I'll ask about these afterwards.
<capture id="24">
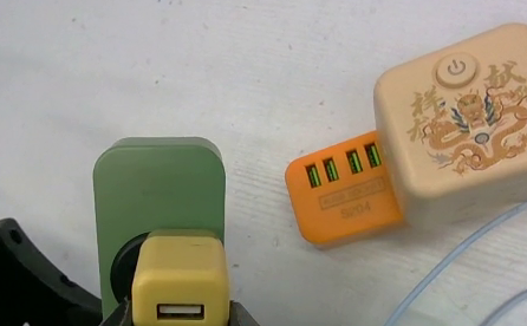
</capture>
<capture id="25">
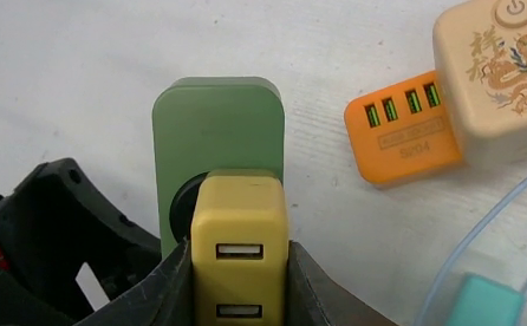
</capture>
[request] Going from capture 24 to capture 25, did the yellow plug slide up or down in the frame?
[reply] up
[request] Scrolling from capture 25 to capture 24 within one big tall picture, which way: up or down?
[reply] up
